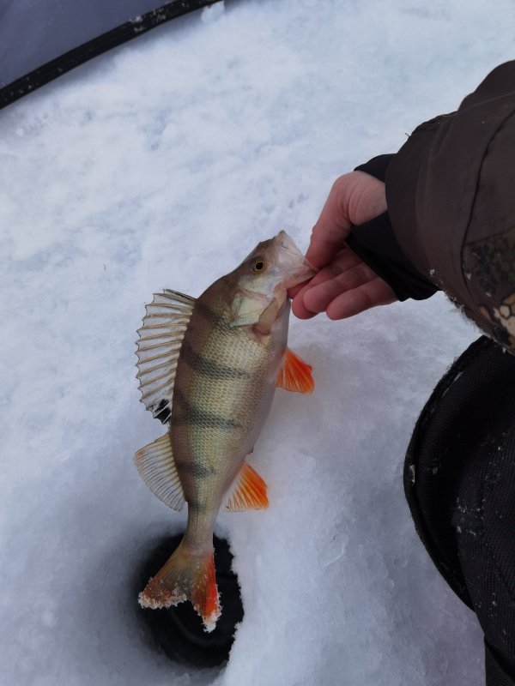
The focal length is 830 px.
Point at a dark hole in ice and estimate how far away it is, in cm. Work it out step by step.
Location: (186, 620)
Edge pixels: (181, 534), (202, 666)
Apparent size = √((202 − 181)² + (666 − 534)²) = 134 px
Real size ≈ 11.7 cm
Depth = focal length × real size ÷ apparent size = 830 × 11.7 ÷ 134 = 72.5 cm
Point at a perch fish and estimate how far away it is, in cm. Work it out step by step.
Location: (214, 406)
Edge pixels: (169, 604), (258, 244)
Apparent size = √((258 − 169)² + (604 − 244)²) = 371 px
Real size ≈ 29.4 cm
Depth = focal length × real size ÷ apparent size = 830 × 29.4 ÷ 371 = 65.8 cm
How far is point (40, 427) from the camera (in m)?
0.774
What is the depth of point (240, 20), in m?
0.969
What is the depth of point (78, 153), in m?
0.910
